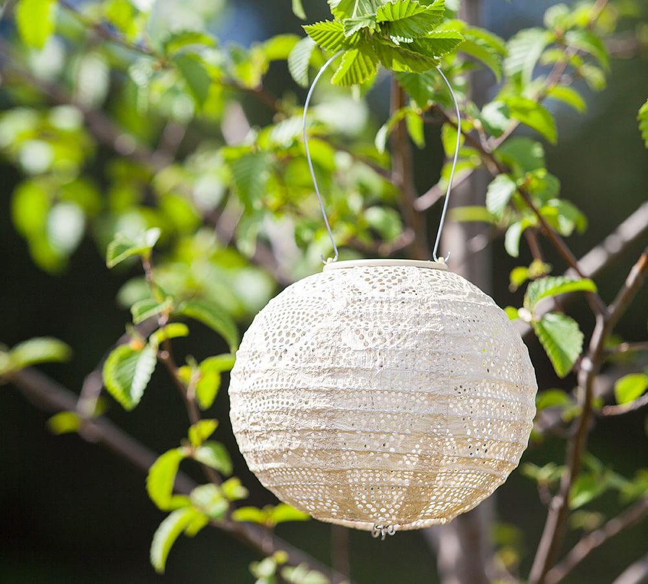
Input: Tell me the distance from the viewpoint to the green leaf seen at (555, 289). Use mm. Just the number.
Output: 1142
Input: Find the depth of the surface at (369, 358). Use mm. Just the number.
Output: 930
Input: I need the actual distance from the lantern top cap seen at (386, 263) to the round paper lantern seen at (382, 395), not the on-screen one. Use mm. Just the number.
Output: 118
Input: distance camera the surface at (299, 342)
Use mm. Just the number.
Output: 962
